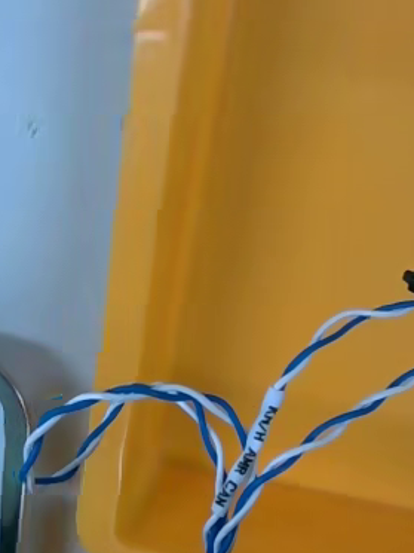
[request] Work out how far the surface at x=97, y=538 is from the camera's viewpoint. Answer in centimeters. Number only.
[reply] 23.9
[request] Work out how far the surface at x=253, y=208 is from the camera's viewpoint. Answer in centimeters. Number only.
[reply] 26.2
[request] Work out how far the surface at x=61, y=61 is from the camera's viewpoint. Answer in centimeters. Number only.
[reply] 25.9
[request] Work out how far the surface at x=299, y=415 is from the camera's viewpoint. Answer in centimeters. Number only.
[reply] 28.4
